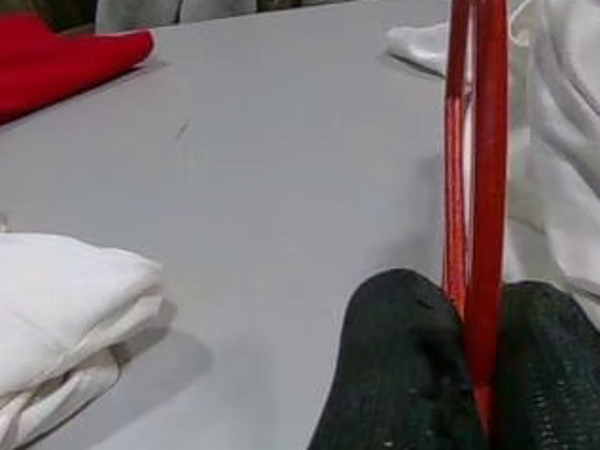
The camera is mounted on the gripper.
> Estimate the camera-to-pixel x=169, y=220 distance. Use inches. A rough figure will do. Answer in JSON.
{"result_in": 16}
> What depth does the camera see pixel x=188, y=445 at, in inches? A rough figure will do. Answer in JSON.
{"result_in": 10}
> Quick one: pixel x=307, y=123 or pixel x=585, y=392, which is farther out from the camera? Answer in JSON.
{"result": "pixel x=307, y=123"}
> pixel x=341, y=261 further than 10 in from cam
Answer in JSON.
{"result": true}
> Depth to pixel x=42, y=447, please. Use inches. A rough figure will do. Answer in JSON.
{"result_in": 11}
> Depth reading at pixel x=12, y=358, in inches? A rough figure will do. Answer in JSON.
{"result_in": 10}
